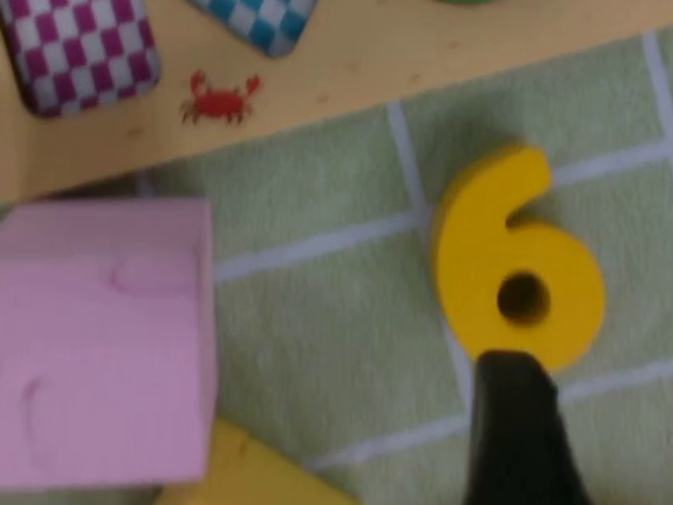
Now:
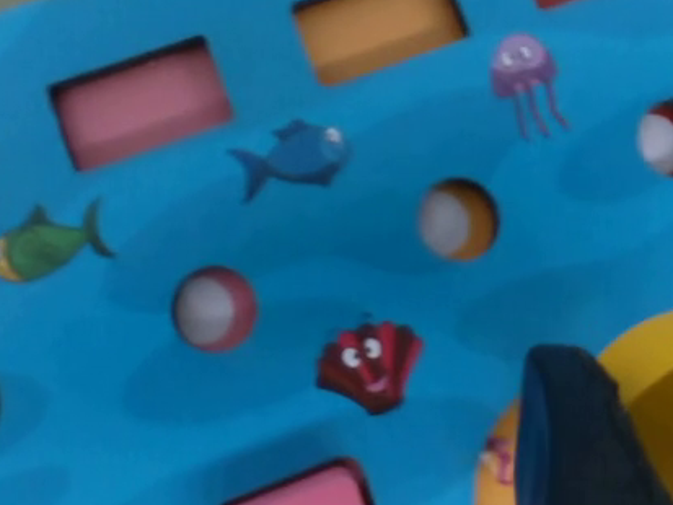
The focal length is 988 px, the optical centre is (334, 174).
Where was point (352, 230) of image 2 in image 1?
out of view
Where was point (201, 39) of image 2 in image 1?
out of view
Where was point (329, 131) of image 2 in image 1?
out of view
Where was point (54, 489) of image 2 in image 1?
out of view
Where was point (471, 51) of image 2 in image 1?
out of view
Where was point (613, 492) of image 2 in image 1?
on the gripper
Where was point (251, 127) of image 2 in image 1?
out of view
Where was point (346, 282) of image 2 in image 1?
out of view
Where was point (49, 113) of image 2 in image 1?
out of view
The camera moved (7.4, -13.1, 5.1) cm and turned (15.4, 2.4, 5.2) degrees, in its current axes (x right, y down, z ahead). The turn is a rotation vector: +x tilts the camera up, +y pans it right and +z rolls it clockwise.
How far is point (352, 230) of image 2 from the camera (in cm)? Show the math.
In image 1: out of view, so can't triangulate
Estimated depth ≈ 14.9 cm
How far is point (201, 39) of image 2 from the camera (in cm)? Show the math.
In image 1: out of view, so can't triangulate
Estimated depth ≈ 15.4 cm
